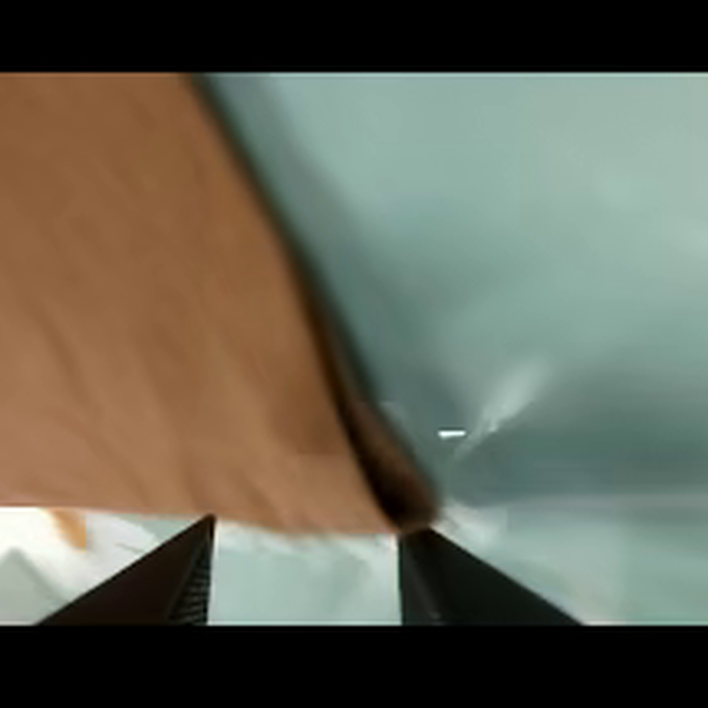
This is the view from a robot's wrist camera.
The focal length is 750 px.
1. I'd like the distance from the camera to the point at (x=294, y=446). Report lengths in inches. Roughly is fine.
Roughly 7 inches.
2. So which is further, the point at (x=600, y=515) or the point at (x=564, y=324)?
The point at (x=600, y=515), by depth.
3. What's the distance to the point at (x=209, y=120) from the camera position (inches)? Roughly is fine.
About 6 inches from the camera.
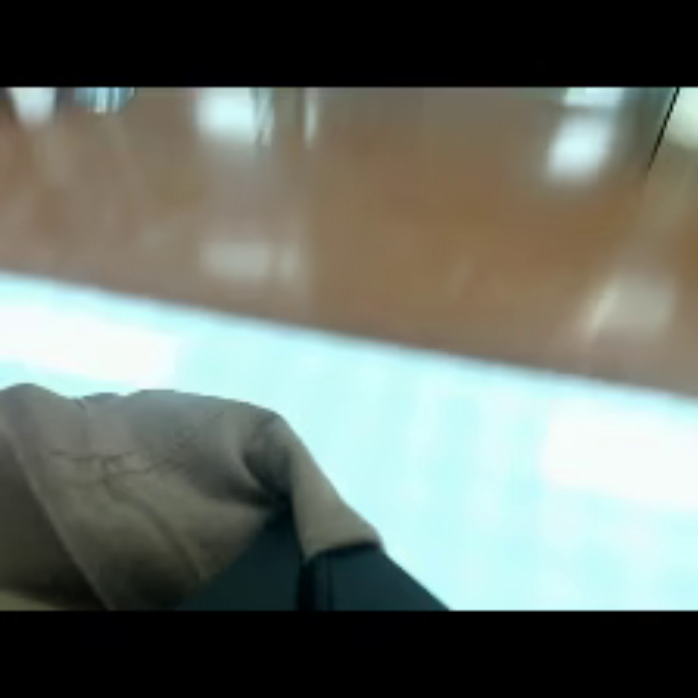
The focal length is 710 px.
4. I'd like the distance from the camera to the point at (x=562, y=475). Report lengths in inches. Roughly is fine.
Roughly 30 inches.
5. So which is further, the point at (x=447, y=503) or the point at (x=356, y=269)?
The point at (x=356, y=269), by depth.
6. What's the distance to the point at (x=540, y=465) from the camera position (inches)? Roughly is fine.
About 30 inches from the camera.
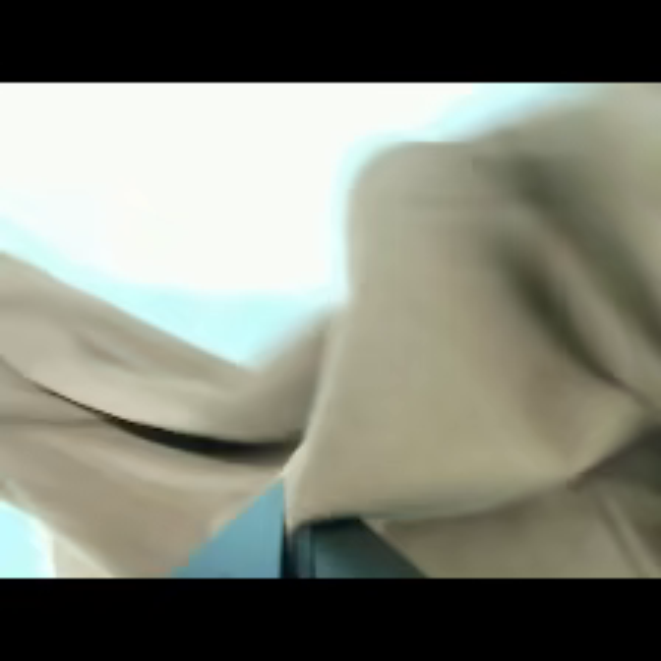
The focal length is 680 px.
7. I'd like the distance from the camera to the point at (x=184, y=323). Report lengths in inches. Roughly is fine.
Roughly 16 inches.
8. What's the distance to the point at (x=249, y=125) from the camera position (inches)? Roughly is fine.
About 14 inches from the camera.
